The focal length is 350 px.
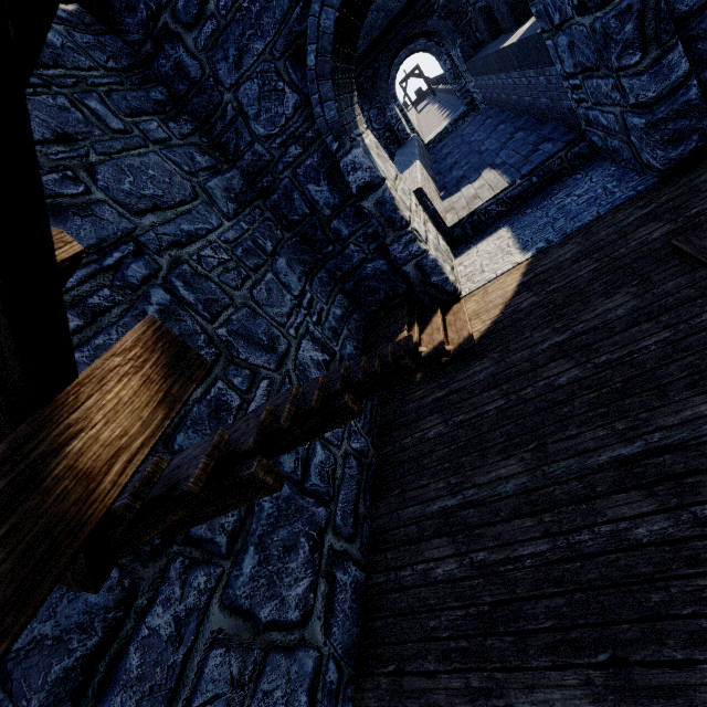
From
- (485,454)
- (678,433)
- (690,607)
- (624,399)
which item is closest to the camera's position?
(690,607)

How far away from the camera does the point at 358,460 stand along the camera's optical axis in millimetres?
4234

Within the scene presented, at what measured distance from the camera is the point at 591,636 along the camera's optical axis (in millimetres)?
2107

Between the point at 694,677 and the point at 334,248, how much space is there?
5.53m

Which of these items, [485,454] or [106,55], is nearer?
[485,454]

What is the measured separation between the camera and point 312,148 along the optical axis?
4.89 m

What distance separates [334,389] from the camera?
2.80m

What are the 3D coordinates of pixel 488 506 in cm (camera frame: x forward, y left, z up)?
(309, -118, -134)

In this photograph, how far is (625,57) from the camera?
3818 millimetres

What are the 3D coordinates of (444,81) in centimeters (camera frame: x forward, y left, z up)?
(2992, -771, 2305)

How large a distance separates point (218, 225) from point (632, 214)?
203 inches

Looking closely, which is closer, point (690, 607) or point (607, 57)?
point (690, 607)

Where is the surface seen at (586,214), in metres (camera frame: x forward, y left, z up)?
(5.15, -3.39, 2.02)

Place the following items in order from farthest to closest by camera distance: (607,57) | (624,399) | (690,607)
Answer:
(607,57) → (624,399) → (690,607)

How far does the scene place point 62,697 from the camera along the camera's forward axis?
1.64m

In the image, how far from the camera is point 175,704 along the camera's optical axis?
6.35 feet

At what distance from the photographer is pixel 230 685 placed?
7.13ft

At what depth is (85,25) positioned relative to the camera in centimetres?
409

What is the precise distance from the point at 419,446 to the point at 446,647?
1.90m

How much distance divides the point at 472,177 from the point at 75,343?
8.88m

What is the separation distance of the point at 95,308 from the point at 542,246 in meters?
5.63

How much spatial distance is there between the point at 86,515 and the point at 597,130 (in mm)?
7445

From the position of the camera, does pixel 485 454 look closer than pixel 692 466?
No
